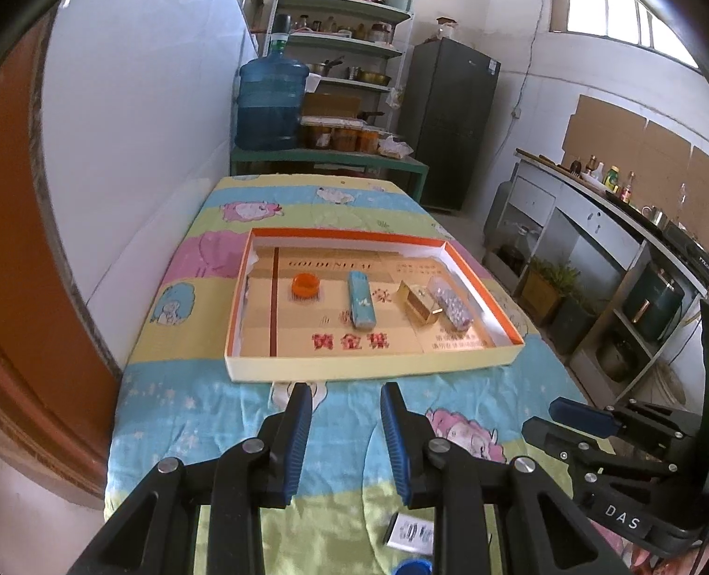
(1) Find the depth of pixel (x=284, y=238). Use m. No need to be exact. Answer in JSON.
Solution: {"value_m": 0.39}
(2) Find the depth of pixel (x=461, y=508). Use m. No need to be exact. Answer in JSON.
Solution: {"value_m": 0.05}
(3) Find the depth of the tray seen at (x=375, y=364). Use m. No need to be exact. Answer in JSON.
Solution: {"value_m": 0.23}
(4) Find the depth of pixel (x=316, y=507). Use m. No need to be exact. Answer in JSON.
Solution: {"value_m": 0.15}
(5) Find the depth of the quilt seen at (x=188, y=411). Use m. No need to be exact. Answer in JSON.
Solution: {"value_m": 0.19}
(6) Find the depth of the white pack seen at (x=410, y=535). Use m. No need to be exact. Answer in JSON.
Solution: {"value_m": 0.13}
